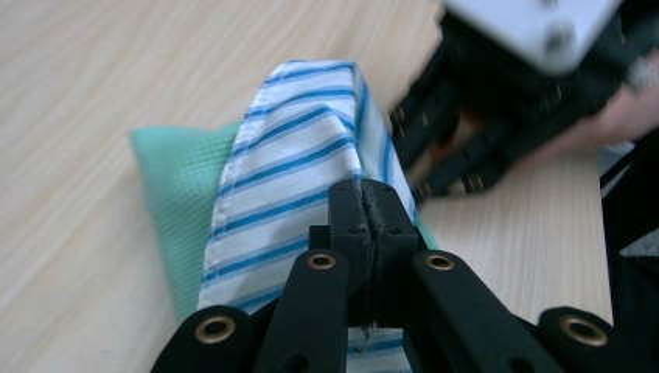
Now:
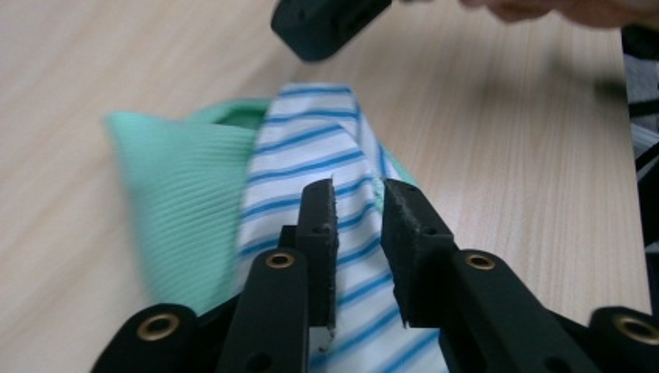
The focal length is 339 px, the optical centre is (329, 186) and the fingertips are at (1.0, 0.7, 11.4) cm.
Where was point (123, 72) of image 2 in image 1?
[150, 95]
